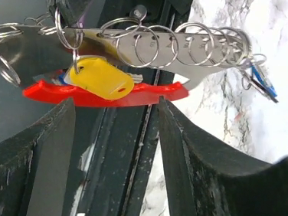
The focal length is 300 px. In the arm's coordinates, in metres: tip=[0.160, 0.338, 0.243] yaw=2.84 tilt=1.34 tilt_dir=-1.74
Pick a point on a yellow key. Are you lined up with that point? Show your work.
Yellow key: pixel (99, 77)
Where the gripper would land if it went straight down: (221, 162)
Gap right in the image ≈ -0.006 m
Gap up in the image ≈ 0.015 m
Image right, in the arm's axes = (cos(yaw), sin(yaw)) = (cos(2.84), sin(2.84)) = (-0.955, 0.297)
Image up, in the arm's axes = (-sin(yaw), cos(yaw)) = (-0.297, -0.955)
Move = gap right × image right + gap up × image up = -0.006 × (-0.955, 0.297) + 0.015 × (-0.297, -0.955) = (0.001, -0.016) m
Goal = tip + move = (0.160, 0.338) + (0.001, -0.016) = (0.161, 0.322) m
Distance to move = √(0.001² + (-0.016)²) = 0.016 m
Lined up (within 0.02 m)? 0.016 < 0.02, so yes
